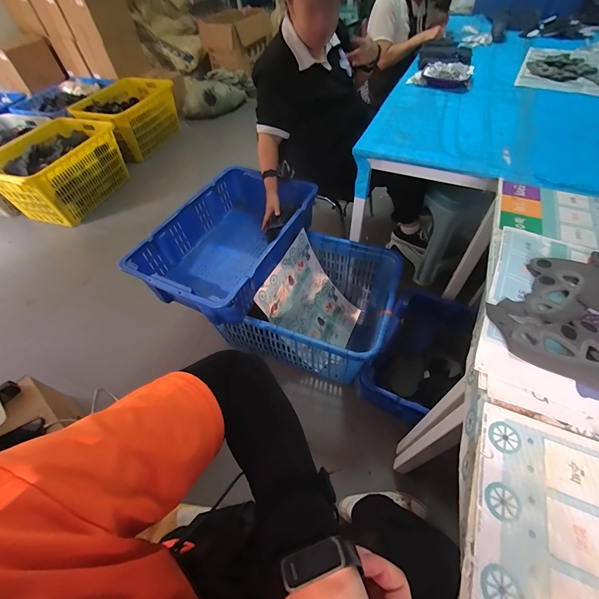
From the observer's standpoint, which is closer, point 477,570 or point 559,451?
point 477,570

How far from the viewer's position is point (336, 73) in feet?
4.11

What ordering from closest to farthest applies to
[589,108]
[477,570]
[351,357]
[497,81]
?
[477,570] → [351,357] → [589,108] → [497,81]

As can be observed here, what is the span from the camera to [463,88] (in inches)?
48.10

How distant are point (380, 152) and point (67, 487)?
1014 mm

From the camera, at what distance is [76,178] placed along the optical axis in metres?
1.97

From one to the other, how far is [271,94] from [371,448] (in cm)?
140.2

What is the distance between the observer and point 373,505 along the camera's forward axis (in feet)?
2.53

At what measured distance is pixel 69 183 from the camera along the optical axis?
6.341 ft

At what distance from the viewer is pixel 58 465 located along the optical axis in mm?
184

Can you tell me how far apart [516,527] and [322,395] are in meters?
0.93

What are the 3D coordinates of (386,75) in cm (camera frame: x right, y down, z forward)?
(53.7, -138.9, 183.2)

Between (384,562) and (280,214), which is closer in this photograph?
(384,562)

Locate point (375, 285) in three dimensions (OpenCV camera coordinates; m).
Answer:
(0.335, -0.063, 1.310)

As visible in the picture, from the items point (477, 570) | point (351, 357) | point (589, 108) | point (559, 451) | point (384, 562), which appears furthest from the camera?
point (589, 108)

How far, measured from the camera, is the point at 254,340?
118.6 cm

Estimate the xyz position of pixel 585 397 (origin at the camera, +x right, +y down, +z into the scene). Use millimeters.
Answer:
(419, 144, 433)

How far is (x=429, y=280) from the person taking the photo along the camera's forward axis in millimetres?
1626

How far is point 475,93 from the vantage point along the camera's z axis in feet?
3.88

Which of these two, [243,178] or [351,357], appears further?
[243,178]

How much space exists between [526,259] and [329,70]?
43.61 inches

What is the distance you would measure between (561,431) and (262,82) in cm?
135.7

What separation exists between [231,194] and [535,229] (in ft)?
3.70
